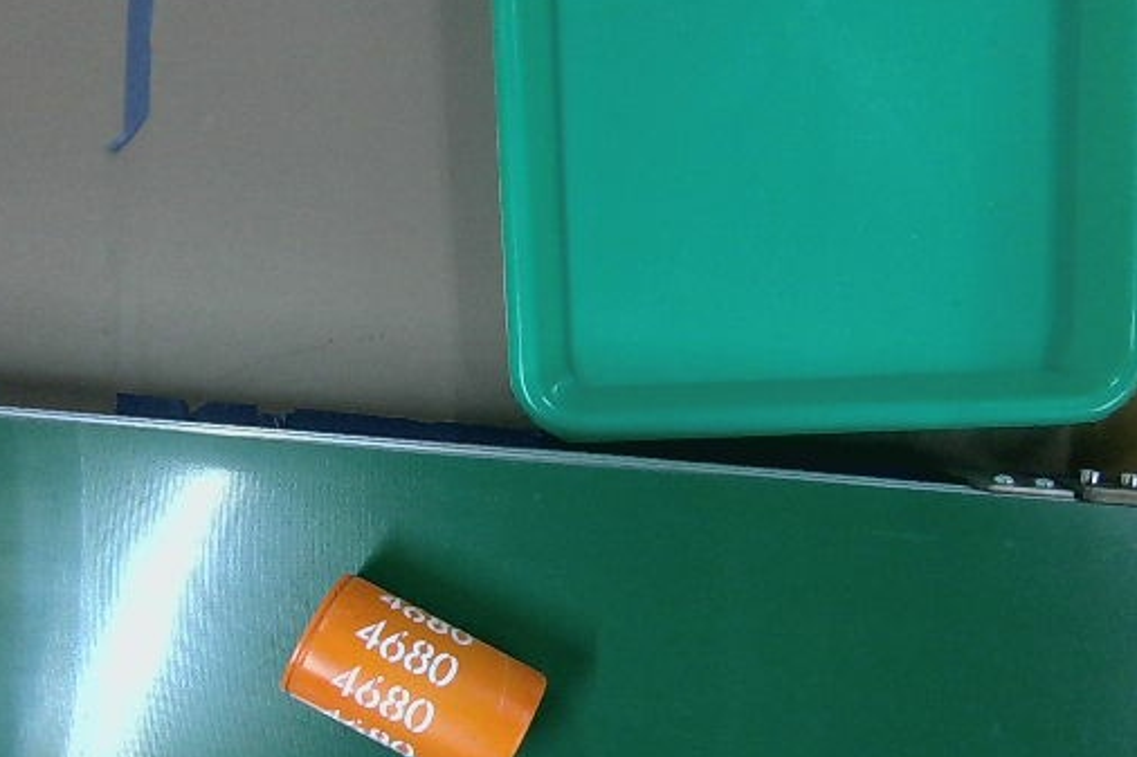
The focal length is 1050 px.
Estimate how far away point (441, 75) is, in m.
0.420
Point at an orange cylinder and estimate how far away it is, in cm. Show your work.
Position in the image: (385, 668)
Edge pixels: (309, 627), (519, 739)
Apparent size = sqrt((519 - 309)^2 + (739 - 627)^2) = 238 px
Real size ≈ 8.2 cm
Distance = focal length * real size / apparent size = 1050 * 8.2 / 238 = 36.2 cm
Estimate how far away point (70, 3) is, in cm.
41.8
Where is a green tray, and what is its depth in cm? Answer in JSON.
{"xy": [823, 187], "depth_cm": 42.1}
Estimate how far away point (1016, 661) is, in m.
0.383
